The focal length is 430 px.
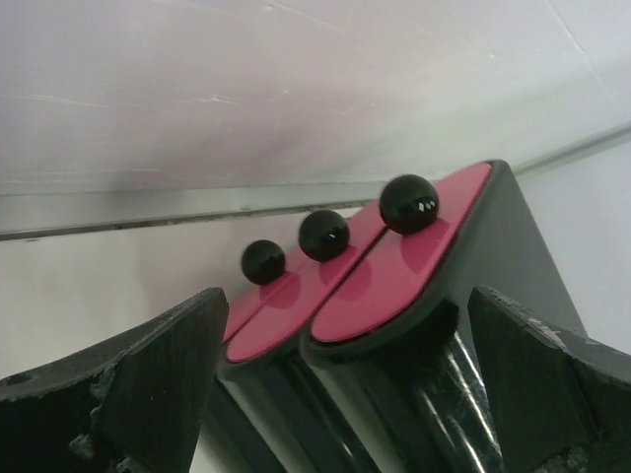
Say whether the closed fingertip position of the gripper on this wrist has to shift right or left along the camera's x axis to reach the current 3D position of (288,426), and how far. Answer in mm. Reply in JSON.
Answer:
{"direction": "left", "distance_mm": 22}

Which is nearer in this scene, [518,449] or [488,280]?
[518,449]

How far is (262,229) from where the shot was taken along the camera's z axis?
33.8 centimetres

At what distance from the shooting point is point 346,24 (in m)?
0.175

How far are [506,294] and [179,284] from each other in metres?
0.193

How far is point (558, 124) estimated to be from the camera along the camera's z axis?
1.671ft

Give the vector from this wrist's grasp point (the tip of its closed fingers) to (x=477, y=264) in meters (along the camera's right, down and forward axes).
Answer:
(0.056, -0.008, 0.021)

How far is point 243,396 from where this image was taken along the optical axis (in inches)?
6.96

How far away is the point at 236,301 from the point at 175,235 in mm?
59

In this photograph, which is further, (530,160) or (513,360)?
(530,160)

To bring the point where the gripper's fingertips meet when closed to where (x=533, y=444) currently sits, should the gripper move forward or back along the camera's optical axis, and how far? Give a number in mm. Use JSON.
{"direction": "back", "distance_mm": 60}

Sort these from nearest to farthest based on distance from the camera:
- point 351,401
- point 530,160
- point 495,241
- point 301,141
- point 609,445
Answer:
point 609,445 < point 351,401 < point 495,241 < point 301,141 < point 530,160

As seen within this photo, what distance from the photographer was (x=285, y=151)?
292 millimetres

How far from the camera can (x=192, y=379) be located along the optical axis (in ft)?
0.379

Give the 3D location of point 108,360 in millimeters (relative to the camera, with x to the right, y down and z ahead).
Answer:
(-39, 24, 85)

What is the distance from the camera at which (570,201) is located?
74.1 centimetres

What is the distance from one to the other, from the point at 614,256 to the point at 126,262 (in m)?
0.781

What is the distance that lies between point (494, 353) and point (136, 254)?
216 mm

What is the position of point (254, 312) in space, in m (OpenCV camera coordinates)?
(-0.031, 0.040, 0.225)

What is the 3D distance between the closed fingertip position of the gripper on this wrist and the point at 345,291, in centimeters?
3.3

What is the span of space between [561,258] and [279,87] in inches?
29.27

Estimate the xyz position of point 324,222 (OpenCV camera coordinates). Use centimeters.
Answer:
(0.6, -0.8, 23.7)

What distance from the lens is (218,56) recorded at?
0.560 ft

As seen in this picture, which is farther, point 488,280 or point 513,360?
point 488,280

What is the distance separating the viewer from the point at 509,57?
0.852ft

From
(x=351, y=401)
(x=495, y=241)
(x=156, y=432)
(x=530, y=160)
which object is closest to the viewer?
(x=156, y=432)

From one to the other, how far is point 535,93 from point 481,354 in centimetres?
30.7
